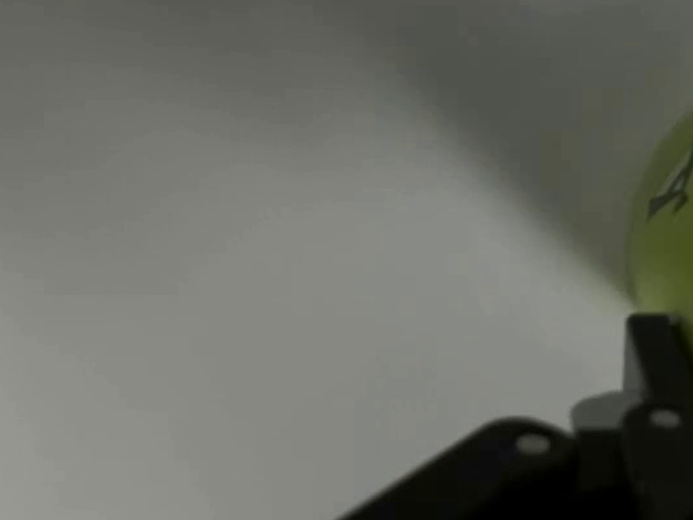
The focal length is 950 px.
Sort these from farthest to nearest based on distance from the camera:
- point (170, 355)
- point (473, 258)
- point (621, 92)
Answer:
1. point (170, 355)
2. point (473, 258)
3. point (621, 92)

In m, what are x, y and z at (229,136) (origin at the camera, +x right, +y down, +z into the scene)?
(-0.026, -0.028, 0.224)

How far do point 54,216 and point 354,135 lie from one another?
0.073 m

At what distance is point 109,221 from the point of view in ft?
0.778

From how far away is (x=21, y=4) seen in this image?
8.46 inches

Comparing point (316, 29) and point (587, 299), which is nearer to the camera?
point (316, 29)

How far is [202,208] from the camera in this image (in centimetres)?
23.3

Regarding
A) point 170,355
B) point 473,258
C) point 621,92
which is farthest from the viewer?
point 170,355

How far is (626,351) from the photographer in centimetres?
15.4

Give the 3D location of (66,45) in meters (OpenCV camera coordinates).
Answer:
(-0.058, -0.046, 0.218)

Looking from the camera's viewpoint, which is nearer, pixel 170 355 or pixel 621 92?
pixel 621 92

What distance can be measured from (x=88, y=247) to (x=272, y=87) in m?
0.061

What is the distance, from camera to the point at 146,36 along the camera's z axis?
0.215 m

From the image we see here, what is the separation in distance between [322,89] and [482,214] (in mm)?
47

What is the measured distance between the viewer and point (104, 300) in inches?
9.74

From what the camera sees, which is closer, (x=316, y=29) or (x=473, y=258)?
(x=316, y=29)

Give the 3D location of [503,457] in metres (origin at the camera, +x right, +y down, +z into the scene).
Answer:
(0.019, 0.024, 0.115)

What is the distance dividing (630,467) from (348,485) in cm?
16.7

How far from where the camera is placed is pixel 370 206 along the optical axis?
9.01 inches

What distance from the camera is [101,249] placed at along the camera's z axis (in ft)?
0.790

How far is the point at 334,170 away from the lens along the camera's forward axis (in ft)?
0.740

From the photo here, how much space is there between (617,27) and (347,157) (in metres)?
0.068
